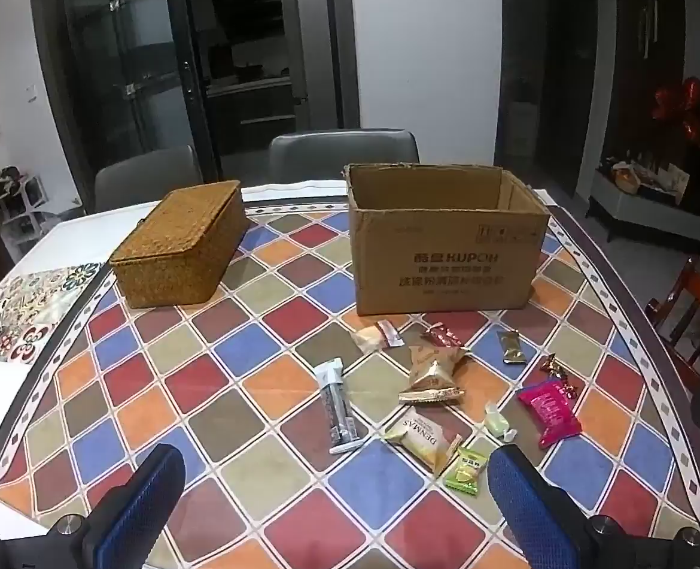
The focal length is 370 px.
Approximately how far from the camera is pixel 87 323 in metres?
0.496

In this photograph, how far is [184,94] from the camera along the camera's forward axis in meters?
1.448

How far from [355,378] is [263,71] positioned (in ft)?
12.339

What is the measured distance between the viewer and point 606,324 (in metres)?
0.441

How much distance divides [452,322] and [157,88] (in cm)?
178.3

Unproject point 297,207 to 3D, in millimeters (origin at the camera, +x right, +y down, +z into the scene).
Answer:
(-108, -161, 749)

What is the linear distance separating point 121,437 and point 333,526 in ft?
0.852

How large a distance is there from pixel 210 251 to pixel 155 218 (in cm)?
14.7

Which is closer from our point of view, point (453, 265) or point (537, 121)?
point (453, 265)

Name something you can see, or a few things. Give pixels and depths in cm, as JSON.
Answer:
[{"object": "green packet", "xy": [462, 472], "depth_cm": 28.4}, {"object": "long grey bar", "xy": [338, 405], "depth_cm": 34.5}, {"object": "closed woven basket", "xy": [182, 243], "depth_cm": 47.6}, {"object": "cardboard box", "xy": [444, 241], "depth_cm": 39.9}, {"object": "beige pouch", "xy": [422, 441], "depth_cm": 30.1}, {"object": "pink packet", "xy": [548, 412], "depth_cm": 31.0}]

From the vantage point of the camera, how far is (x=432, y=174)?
497 mm

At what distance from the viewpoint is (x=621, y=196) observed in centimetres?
183.6

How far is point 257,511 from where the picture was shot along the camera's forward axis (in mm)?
272

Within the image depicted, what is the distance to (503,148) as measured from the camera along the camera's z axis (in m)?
3.333

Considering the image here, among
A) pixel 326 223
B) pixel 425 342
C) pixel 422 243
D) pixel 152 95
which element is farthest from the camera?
pixel 152 95

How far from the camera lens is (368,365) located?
0.406m

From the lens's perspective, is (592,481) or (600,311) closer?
(592,481)

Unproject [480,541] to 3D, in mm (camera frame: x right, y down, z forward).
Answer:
(114, 210, 240)
